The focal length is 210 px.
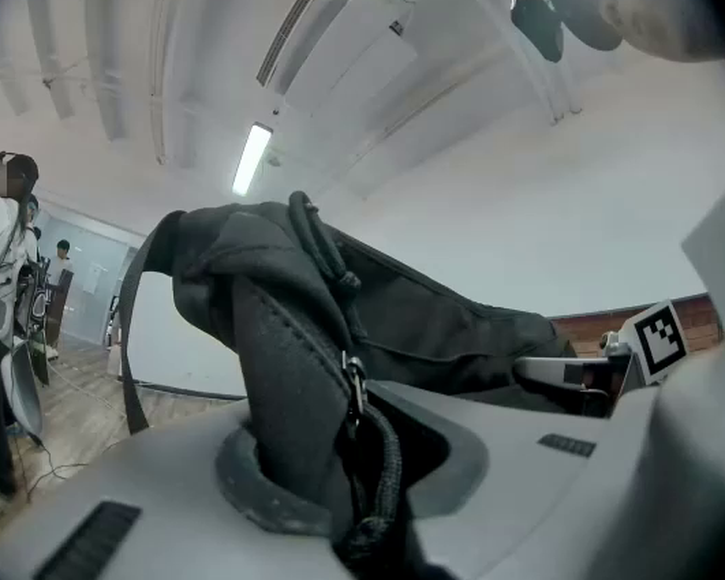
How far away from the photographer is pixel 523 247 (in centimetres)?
106.4

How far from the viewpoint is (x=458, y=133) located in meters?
1.503

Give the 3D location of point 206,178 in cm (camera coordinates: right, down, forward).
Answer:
(-249.4, -183.2, 253.3)

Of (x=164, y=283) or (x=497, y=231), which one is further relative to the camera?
(x=164, y=283)

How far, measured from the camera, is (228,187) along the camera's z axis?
2.691 m

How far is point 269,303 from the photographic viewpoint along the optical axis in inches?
3.56

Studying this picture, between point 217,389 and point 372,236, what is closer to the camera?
point 372,236

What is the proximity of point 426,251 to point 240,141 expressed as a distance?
254.9cm

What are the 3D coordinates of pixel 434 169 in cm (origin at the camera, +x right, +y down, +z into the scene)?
(69.0, -110.5, 171.3)

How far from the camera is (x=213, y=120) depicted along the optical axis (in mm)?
1623

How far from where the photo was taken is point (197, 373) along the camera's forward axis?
94.19 inches

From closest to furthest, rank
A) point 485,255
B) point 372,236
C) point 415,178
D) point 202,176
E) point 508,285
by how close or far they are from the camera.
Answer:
point 508,285 < point 485,255 < point 415,178 < point 372,236 < point 202,176

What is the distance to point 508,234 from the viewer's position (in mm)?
1149

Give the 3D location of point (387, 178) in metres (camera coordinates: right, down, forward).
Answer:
(0.294, -1.256, 2.143)

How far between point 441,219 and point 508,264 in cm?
65.5

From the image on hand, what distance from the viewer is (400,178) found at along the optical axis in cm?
205.1

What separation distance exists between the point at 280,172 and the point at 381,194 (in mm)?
1310

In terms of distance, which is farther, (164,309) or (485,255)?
(164,309)

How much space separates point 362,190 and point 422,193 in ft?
2.850

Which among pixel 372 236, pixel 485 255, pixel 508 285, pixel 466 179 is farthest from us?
pixel 372 236

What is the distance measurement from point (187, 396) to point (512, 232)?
4.069m

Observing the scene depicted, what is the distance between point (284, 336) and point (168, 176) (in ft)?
13.062

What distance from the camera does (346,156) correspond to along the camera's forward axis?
2.120 metres
